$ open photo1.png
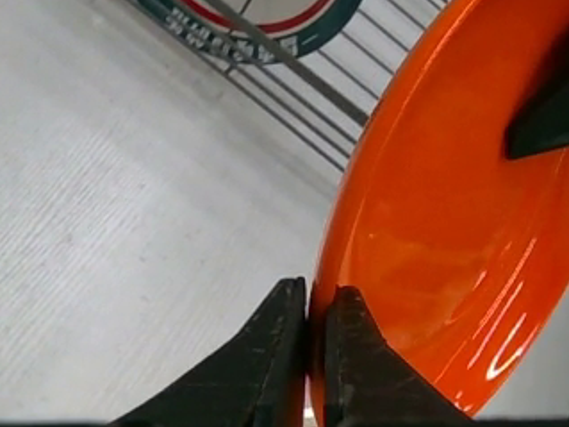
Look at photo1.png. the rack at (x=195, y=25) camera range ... 20 inches
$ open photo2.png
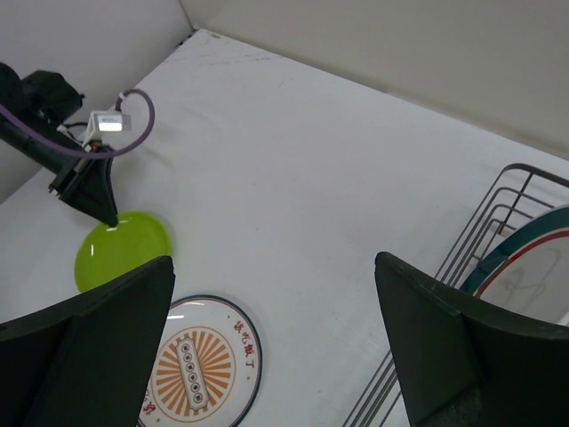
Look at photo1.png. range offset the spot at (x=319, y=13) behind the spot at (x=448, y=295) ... 10 inches
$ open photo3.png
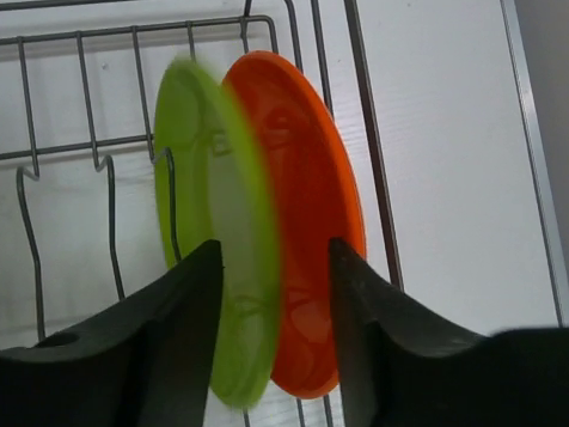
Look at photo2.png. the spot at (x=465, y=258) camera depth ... 18 inches
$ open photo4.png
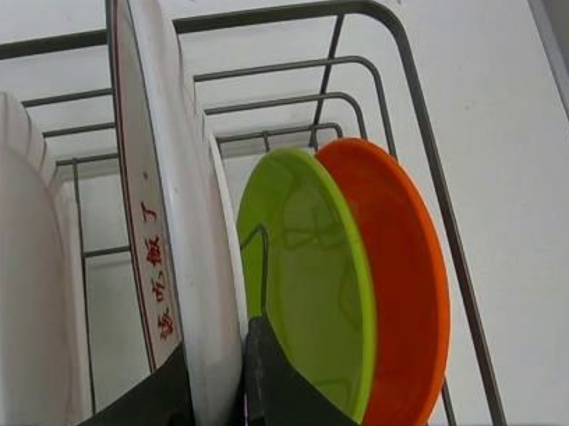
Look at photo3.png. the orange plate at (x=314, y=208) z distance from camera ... 7 inches
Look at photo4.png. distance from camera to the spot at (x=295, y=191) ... 10 inches
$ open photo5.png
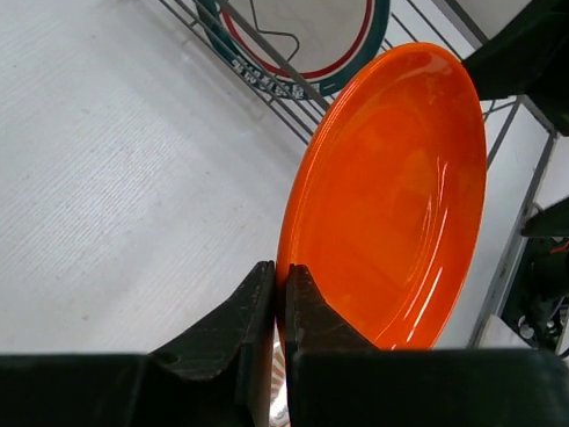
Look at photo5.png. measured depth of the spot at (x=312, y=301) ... 4 inches
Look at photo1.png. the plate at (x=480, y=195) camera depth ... 7 inches
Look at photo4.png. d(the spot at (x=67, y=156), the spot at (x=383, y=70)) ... 9 inches
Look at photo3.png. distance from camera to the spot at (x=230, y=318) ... 7 inches
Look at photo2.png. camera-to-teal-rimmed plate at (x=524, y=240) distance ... 15 inches
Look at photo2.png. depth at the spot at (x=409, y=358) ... 4 inches
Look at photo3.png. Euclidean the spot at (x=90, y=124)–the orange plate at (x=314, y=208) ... 7 inches
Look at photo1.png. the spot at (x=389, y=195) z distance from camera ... 6 inches
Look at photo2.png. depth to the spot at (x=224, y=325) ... 18 inches
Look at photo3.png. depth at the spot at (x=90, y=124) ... 11 inches
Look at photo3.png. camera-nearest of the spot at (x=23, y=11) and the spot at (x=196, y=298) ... The spot at (x=196, y=298)
